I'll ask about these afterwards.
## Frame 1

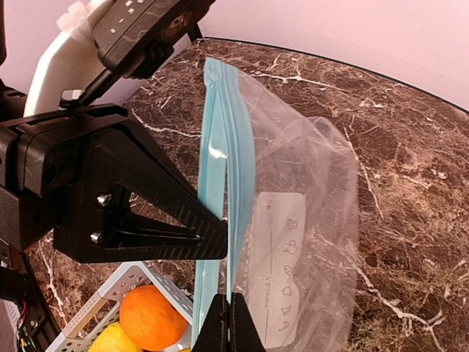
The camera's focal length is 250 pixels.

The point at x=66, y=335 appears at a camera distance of 20.6 centimeters.
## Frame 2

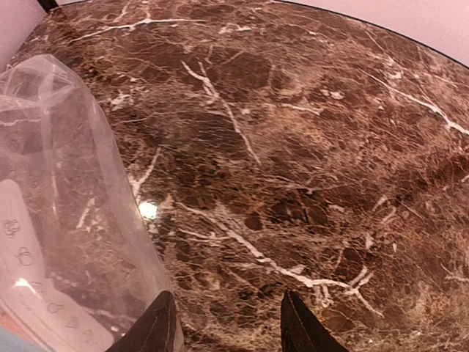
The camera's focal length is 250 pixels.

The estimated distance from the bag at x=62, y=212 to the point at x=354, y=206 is 30.6 centimeters.
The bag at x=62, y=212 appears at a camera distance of 23.5 centimeters.
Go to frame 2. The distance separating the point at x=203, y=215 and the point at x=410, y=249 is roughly 21.3 centimeters.
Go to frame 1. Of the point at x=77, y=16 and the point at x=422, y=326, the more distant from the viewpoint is the point at x=422, y=326.
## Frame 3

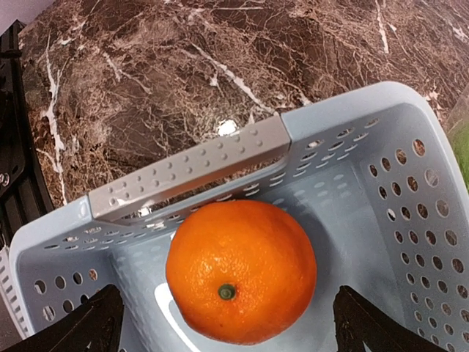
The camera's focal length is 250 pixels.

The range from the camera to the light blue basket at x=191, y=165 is 8.5 centimeters.
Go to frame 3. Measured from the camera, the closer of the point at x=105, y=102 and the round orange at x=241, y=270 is the round orange at x=241, y=270.
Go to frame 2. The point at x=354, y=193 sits 22.5 centimeters from the camera.
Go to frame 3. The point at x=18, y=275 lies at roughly 8.6 centimeters from the camera.
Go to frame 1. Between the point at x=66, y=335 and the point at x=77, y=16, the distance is 30.5 centimeters.
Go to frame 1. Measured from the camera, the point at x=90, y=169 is 9.0 centimeters away.
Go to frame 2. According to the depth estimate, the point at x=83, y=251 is 22.0 centimeters from the camera.
